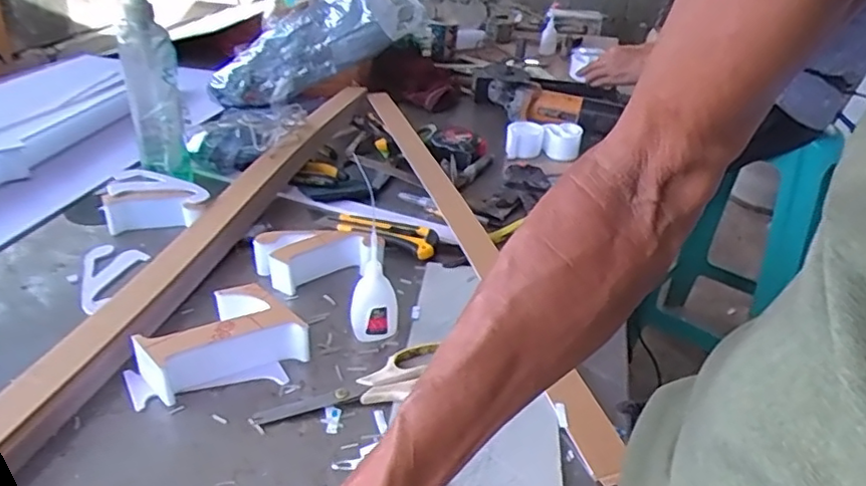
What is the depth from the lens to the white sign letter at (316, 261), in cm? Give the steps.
Opposite edges: (255, 264), (368, 258)
Real size across the view ~ 12.6 cm
Apparent size = sqrt((368 - 255)**2 + (264 - 258)**2) = 113 px
Focal length ~ 620 px
Distance from the camera = focal length * real size / apparent size = 620 * 12.6 / 113 = 69.1 cm
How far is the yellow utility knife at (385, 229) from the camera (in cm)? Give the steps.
Opposite edges: (336, 220), (435, 246)
Real size across the view ~ 12.6 cm
Apparent size = sqrt((435 - 336)**2 + (246 - 220)**2) = 102 px
Distance from the camera = focal length * real size / apparent size = 620 * 12.6 / 102 = 76.6 cm
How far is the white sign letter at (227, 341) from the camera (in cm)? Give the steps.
Opposite edges: (123, 372), (308, 336)
Real size across the view ~ 16.8 cm
Apparent size = sqrt((308 - 123)**2 + (372 - 336)**2) = 188 px
Distance from the camera = focal length * real size / apparent size = 620 * 16.8 / 188 = 55.4 cm
